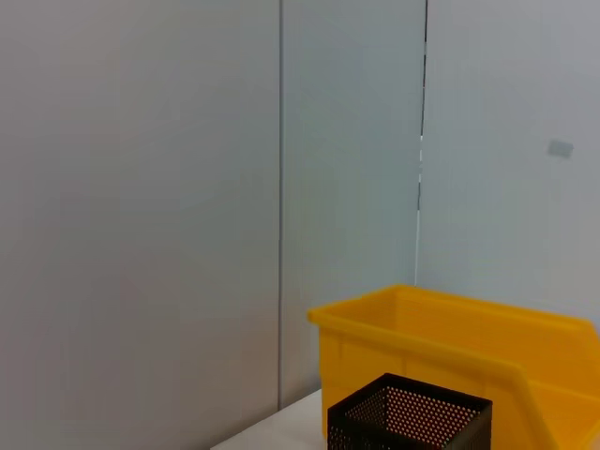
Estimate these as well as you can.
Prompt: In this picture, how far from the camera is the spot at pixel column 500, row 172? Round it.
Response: 83 centimeters

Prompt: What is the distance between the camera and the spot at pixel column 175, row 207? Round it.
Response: 44 centimeters

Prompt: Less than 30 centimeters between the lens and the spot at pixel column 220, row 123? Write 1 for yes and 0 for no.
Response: 0

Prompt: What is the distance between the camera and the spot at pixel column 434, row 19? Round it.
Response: 86 centimeters

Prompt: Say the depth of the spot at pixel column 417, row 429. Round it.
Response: 37 centimeters

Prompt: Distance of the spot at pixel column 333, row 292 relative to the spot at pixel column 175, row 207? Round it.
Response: 28 centimeters

